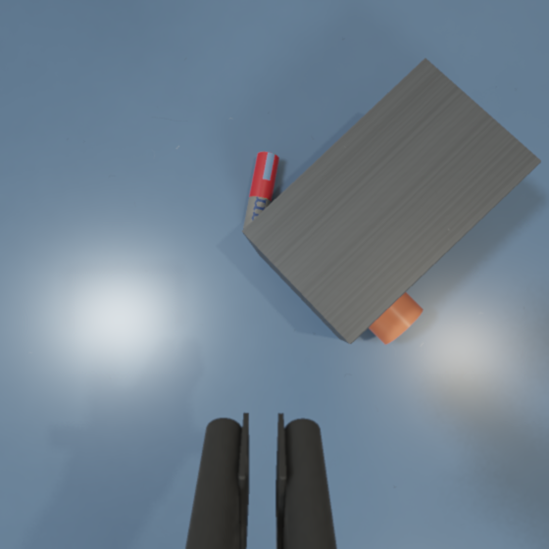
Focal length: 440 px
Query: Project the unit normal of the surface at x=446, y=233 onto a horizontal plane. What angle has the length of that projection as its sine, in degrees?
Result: 0°
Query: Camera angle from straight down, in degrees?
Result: 8°
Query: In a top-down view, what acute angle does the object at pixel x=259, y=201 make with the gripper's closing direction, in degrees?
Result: 80°
